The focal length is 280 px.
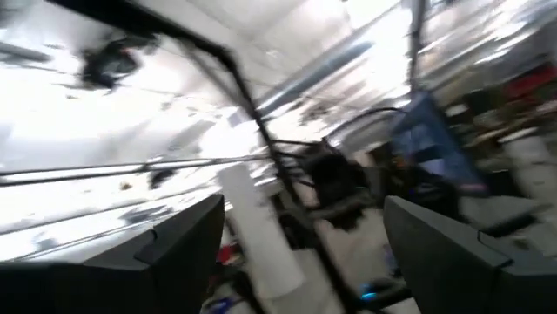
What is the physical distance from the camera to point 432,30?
12.904 ft

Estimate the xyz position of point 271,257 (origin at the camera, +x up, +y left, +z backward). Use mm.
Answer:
(-1535, 122, -4366)

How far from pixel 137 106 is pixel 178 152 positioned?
1.363m

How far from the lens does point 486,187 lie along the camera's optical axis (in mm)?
888

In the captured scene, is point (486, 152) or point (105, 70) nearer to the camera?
point (105, 70)

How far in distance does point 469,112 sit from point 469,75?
672 mm

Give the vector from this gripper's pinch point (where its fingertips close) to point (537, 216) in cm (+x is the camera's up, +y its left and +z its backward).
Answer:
(-18.4, -88.0, -86.2)

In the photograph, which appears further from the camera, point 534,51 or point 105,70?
point 534,51

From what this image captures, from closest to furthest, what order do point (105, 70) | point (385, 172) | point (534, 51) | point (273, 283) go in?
point (385, 172)
point (105, 70)
point (273, 283)
point (534, 51)

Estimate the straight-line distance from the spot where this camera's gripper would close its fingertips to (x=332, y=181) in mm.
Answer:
323

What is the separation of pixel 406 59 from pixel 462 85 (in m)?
1.416

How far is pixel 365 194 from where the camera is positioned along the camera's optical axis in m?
0.399

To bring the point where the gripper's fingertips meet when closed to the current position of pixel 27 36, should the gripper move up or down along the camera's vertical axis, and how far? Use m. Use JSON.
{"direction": "up", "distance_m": 0.809}

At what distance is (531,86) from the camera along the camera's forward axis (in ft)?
15.667

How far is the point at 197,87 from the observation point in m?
3.415

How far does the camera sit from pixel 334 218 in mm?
398

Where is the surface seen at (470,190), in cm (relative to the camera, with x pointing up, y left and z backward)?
(-11.2, -65.6, -96.6)

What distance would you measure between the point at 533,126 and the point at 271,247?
15.582 feet

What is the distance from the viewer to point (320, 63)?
378.4 cm

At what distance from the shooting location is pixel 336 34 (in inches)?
130.26

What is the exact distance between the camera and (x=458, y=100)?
499.9cm

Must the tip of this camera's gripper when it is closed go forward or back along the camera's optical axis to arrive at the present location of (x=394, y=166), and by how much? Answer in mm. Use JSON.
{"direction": "forward", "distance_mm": 279}

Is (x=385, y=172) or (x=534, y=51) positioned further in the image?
(x=534, y=51)

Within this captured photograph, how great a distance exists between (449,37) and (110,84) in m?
4.654

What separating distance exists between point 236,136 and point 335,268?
13.490 ft

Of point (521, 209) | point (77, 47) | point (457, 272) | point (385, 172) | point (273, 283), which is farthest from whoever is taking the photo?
point (273, 283)

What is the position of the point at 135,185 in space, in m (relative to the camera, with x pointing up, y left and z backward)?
(-0.448, 2.342, -4.608)
